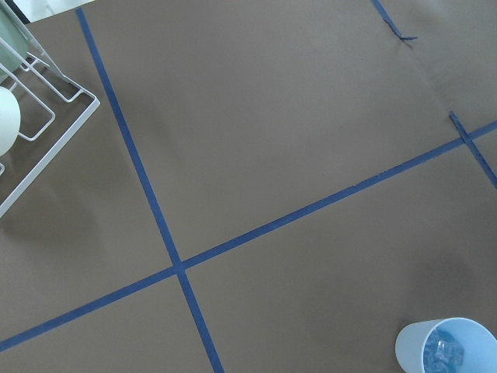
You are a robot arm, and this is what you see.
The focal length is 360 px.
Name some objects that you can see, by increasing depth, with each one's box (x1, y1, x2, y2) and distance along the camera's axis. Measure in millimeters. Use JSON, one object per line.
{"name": "light blue cup", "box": [395, 318, 497, 373], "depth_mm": 342}
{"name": "white plate", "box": [0, 87, 20, 155], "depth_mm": 353}
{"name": "light blue cup", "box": [0, 9, 28, 82], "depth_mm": 370}
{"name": "white dish rack", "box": [0, 0, 100, 218], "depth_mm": 477}

